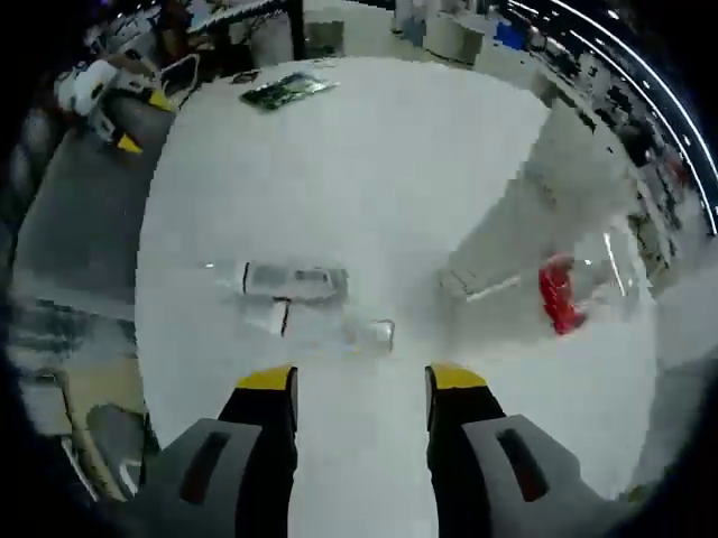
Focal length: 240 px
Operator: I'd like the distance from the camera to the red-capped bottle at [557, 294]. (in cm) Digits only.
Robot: 8.9
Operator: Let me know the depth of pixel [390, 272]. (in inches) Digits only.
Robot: 8.4
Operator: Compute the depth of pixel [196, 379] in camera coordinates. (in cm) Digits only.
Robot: 15.6
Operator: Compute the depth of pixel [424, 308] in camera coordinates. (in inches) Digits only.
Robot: 8.1
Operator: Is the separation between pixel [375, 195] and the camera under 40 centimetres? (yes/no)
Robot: yes
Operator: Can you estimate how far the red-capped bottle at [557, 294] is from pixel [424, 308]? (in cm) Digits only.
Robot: 12.6
